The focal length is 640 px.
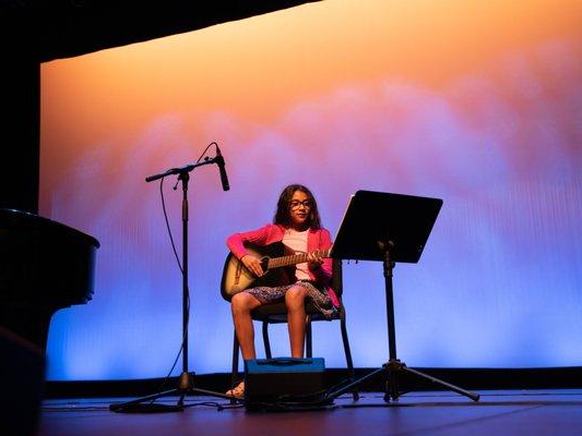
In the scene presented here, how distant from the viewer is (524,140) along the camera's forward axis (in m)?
3.58

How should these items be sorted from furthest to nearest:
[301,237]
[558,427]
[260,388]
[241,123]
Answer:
[241,123] → [301,237] → [260,388] → [558,427]

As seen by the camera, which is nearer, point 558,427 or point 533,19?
point 558,427

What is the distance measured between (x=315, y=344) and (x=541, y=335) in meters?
1.28

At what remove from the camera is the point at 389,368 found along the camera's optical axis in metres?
2.59

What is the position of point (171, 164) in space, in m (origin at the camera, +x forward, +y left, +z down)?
(4.33, 0.81, -0.37)

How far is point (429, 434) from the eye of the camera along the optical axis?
1.35 meters

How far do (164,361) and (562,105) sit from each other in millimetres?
2845

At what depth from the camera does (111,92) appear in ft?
15.1

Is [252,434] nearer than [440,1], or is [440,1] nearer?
[252,434]

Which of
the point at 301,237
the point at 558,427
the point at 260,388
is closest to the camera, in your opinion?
the point at 558,427

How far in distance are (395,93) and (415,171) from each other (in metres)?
0.51

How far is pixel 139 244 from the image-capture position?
4293 millimetres

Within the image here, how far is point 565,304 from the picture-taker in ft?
11.0

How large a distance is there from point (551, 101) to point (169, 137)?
2.44 meters

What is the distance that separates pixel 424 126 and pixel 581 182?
3.04ft

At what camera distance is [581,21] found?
359 centimetres

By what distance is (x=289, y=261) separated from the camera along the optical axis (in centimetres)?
313

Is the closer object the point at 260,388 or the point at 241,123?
the point at 260,388

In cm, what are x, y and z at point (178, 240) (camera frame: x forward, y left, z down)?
(416, 73, 15)

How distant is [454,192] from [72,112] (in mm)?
2811

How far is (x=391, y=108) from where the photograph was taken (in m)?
3.87

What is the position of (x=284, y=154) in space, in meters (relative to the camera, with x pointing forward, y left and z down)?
(4.07, 0.04, -0.41)
